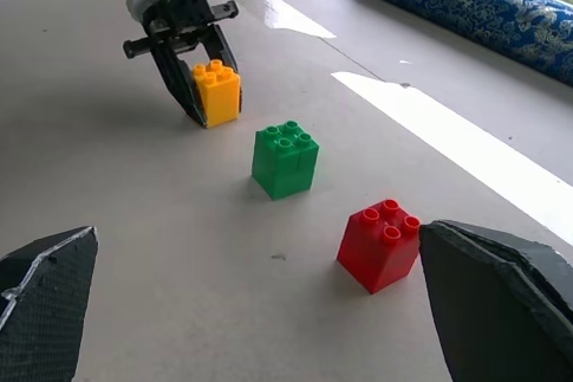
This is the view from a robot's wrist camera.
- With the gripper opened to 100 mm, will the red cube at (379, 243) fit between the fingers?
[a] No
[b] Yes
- [b]
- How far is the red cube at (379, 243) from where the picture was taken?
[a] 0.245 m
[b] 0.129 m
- [a]
